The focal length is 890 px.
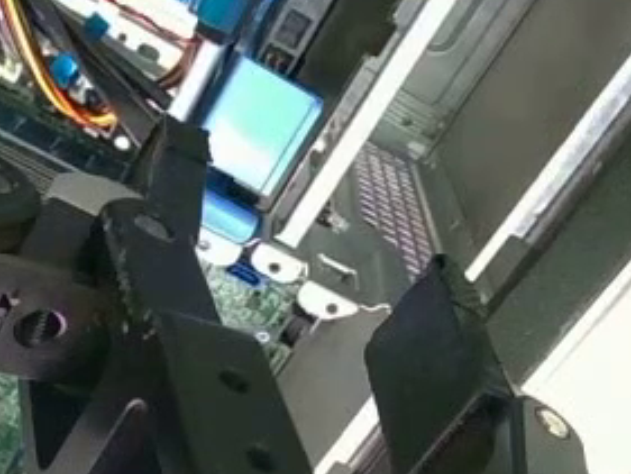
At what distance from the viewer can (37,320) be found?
0.11 metres

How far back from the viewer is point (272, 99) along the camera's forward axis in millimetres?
205

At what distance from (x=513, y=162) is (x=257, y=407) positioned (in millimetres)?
212

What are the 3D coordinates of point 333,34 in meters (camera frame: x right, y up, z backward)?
(0.004, 0.045, -0.203)

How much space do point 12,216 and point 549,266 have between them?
0.444 ft

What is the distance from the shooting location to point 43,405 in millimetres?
110

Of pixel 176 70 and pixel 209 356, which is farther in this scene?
pixel 176 70

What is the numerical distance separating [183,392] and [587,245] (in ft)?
0.46

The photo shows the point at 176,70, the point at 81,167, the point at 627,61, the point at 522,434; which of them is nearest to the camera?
the point at 522,434

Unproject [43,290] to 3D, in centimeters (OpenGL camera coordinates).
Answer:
(-3.2, -0.6, -10.3)

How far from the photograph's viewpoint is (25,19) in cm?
28.6

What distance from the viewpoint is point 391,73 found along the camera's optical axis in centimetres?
20.5

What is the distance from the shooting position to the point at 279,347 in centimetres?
39.3

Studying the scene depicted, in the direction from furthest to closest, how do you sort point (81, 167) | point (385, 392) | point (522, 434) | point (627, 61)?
point (81, 167)
point (627, 61)
point (385, 392)
point (522, 434)

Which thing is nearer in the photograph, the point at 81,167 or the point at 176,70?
the point at 176,70

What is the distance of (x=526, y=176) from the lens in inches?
10.56

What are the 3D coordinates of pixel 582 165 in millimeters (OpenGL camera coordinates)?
(58, 16, -201)

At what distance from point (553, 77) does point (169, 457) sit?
23.2 centimetres

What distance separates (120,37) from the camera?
0.30 m

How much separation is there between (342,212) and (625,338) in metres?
0.21

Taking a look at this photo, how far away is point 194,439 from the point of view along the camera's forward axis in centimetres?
7.8
